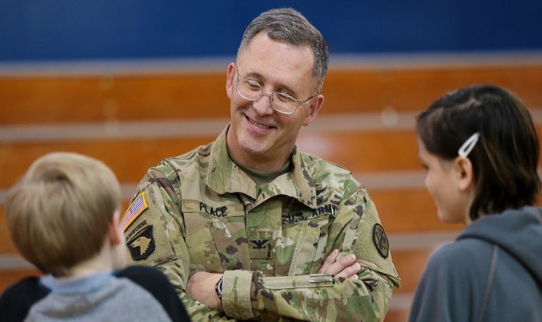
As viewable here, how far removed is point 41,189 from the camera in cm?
290

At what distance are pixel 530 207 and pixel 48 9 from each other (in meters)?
5.63

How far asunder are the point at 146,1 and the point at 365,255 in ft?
14.1

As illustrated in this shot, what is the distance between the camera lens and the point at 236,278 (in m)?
4.31

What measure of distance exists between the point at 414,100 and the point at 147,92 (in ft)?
5.94

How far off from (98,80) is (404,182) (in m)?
2.17

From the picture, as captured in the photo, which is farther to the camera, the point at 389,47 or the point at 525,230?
the point at 389,47

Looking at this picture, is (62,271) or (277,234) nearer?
(62,271)

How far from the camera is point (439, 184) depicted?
343 centimetres

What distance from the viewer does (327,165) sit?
5289mm

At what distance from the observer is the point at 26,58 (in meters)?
8.52

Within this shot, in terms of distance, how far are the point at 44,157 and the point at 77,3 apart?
561 cm

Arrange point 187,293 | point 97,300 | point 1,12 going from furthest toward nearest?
1. point 1,12
2. point 187,293
3. point 97,300

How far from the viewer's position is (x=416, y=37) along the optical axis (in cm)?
927

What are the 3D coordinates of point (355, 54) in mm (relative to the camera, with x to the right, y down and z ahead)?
(562, -707, 9164)

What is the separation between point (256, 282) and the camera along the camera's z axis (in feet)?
14.1

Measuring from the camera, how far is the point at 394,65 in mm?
9234

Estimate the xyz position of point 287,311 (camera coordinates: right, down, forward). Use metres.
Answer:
(0.05, 0.46, 4.24)

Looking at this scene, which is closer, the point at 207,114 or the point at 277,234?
the point at 277,234

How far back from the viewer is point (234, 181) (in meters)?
4.81

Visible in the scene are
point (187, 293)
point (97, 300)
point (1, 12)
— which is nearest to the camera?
point (97, 300)

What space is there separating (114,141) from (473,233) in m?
5.68

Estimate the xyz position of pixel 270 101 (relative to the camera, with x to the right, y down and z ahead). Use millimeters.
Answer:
(-1, -206, 4754)
